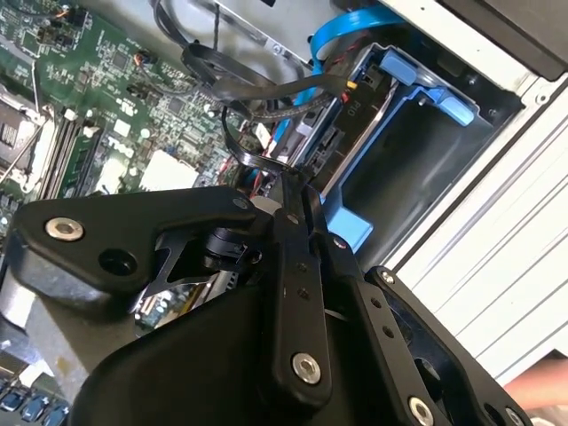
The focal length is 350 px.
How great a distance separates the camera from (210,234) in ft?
0.340

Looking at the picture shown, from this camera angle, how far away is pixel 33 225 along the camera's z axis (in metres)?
0.068

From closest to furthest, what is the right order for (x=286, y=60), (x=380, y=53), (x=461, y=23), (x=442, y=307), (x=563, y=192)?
(x=461, y=23) → (x=380, y=53) → (x=286, y=60) → (x=563, y=192) → (x=442, y=307)

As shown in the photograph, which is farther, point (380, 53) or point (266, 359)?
point (380, 53)

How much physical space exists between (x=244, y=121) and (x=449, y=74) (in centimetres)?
18.5

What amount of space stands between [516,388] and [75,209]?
62.3cm

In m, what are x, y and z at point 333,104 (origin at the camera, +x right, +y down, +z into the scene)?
(0.025, -0.052, 0.171)

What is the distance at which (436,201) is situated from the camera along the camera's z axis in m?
0.172

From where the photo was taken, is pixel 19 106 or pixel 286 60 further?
pixel 19 106

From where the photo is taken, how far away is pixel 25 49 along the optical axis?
305mm

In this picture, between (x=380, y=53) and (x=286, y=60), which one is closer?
(x=380, y=53)

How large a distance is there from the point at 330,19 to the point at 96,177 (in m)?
0.266

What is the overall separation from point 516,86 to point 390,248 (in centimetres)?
9.3

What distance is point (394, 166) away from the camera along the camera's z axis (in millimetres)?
261

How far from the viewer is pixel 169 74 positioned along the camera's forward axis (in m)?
0.299

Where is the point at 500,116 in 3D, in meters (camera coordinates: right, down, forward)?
(0.097, -0.042, 0.155)

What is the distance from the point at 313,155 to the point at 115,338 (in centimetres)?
13.5

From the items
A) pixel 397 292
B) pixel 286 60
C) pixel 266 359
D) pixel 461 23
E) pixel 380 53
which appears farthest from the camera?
pixel 286 60

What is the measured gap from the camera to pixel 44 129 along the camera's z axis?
0.327m

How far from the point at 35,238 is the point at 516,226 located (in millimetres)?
381

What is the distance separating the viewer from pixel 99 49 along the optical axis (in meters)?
0.299

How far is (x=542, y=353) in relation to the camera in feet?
1.268

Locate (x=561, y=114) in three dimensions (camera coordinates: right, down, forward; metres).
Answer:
(0.232, -0.081, 0.290)
